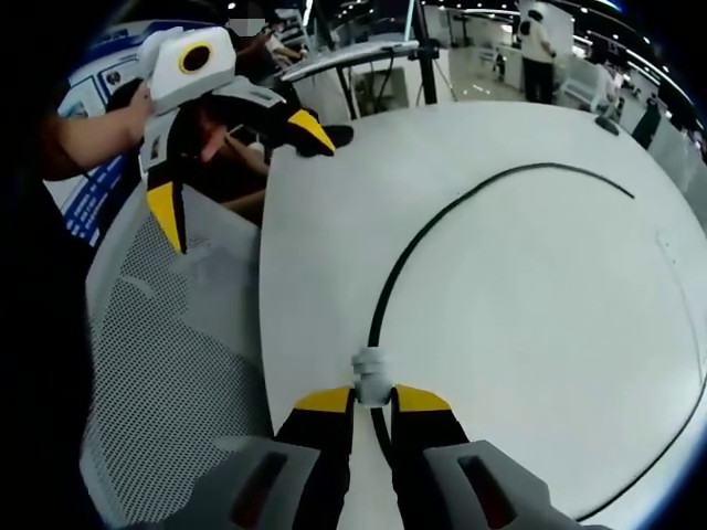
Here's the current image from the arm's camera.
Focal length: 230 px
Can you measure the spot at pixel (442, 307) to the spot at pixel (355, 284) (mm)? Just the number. 78
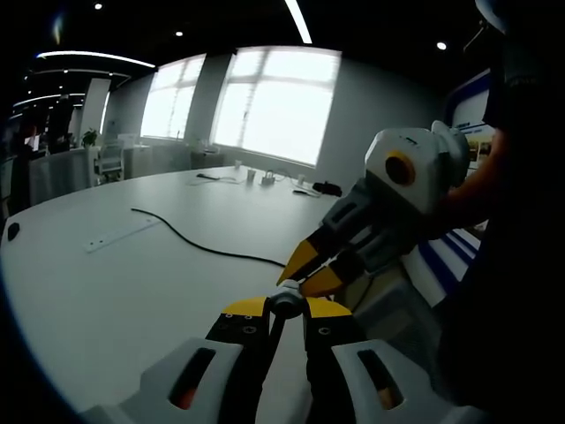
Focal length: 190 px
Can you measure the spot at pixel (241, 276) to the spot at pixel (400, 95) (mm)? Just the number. 2715
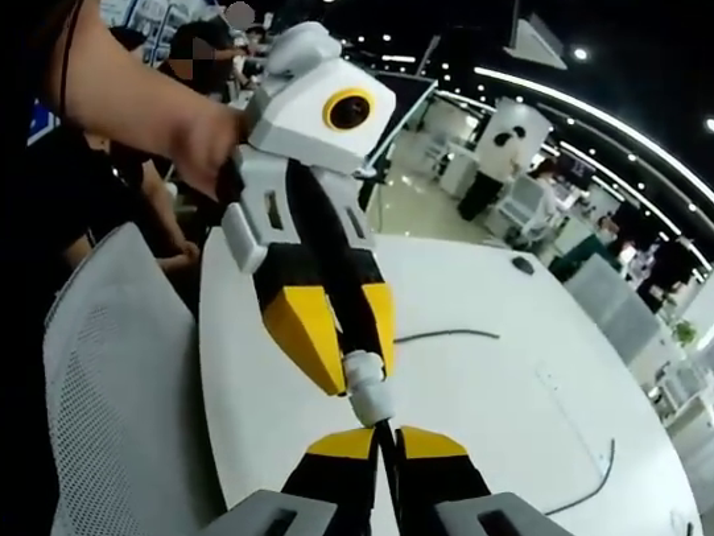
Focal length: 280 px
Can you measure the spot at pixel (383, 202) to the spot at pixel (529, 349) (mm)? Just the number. 2575
